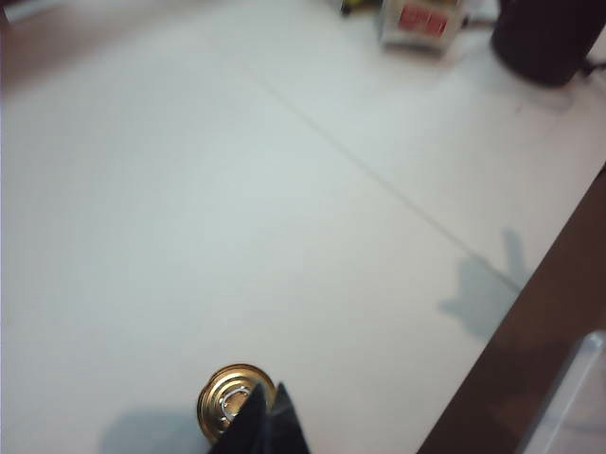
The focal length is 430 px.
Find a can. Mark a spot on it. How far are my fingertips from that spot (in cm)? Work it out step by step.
Where the fingertips would meet: pixel (269, 400), depth ~ 9.5 cm
Can: pixel (222, 397), depth ~ 29.0 cm
Ahead = object depth - fingertip depth = 29.0 - 9.5 = 19.5 cm
Right of the fingertips ~ -5.1 cm
Down from the fingertips ~ 7.6 cm
Total distance = sqrt(ahead**2 + right**2 + down**2) = sqrt(19.5**2 + (-5.1)**2 + 7.6**2) = 21.5 cm
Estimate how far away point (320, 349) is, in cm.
42.5
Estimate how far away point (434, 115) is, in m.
0.619
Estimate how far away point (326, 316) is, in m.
0.442
